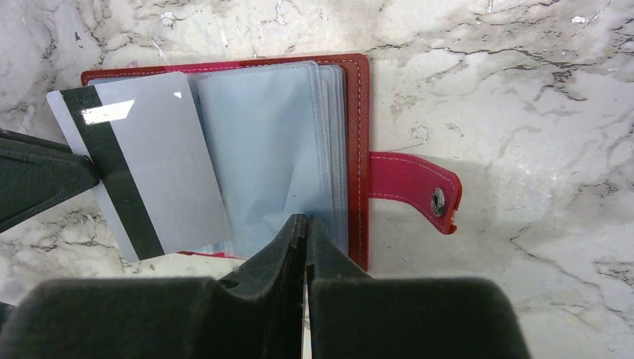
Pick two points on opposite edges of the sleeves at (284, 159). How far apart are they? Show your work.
True size: about 6.3 cm
Opposite edges: (211, 161), (346, 158)
Size in the image = sqrt((346 - 211)^2 + (161 - 158)^2) = 135 px
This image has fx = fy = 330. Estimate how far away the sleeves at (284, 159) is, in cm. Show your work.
Distance = focal length * true size / size in the image = 330 * 6.3 / 135 = 15.4 cm
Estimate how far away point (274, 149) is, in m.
0.142
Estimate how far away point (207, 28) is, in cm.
14.9
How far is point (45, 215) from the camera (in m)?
0.228
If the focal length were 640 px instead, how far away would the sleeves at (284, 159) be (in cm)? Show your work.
Distance = focal length * true size / size in the image = 640 * 6.3 / 135 = 29.9 cm
